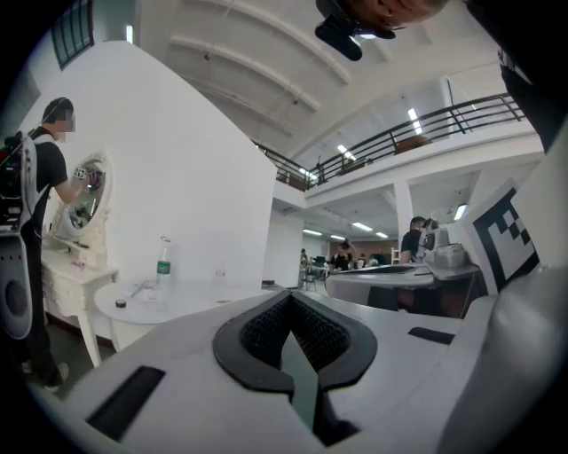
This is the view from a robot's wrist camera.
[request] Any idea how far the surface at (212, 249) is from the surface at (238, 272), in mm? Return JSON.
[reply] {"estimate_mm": 310}
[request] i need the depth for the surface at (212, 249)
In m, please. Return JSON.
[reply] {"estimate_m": 1.033}
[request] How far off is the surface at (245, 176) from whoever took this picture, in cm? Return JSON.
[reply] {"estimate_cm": 128.2}
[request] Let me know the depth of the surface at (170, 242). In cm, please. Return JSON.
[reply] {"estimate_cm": 84.7}
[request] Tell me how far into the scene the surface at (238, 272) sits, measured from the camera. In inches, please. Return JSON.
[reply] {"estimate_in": 44.9}
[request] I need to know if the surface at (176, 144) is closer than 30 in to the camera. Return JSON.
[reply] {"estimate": false}
